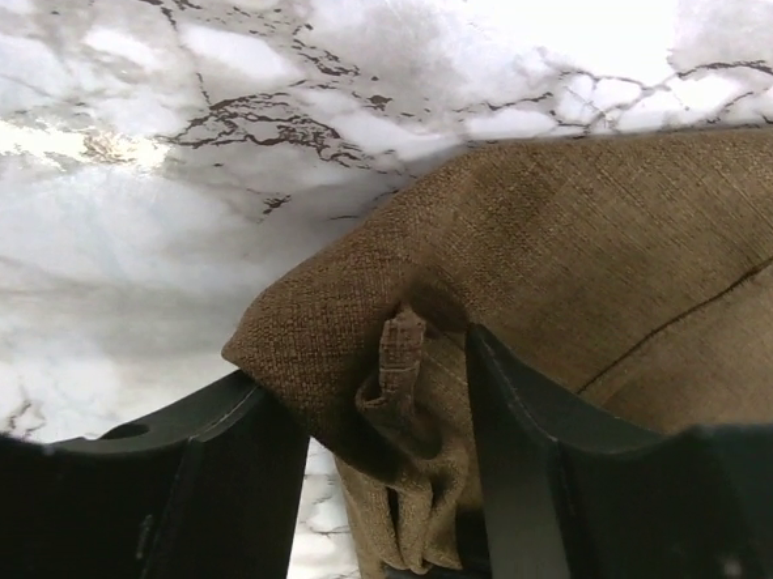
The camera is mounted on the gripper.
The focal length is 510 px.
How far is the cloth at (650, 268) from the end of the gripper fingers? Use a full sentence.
From the fingertips, the distance to the cloth at (650, 268) comes to 8.3 centimeters.
